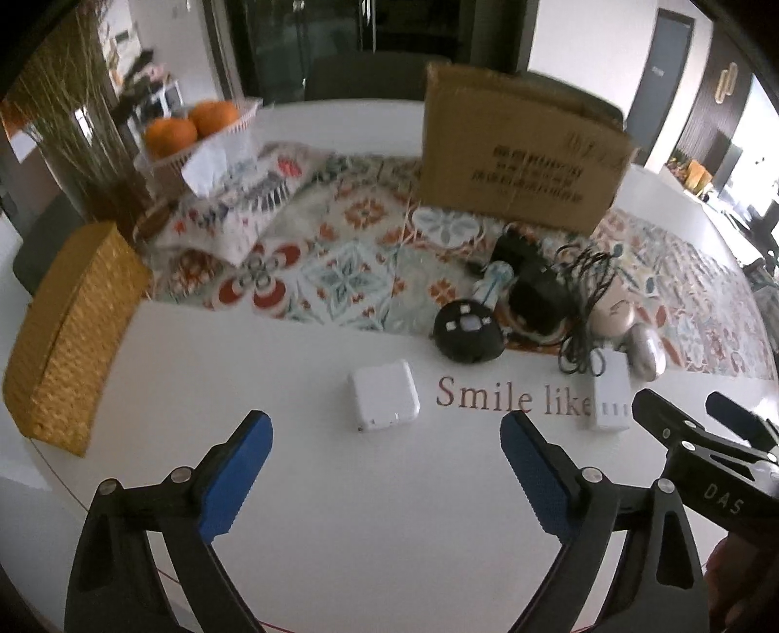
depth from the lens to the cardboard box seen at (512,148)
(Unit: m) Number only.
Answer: 0.234
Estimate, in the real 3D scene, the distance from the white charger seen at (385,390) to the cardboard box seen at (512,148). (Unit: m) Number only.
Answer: 0.254
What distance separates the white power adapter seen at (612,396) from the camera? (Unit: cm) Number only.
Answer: 20.2
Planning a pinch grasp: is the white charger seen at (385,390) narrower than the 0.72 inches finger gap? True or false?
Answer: false
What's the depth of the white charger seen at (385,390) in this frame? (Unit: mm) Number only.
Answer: 200
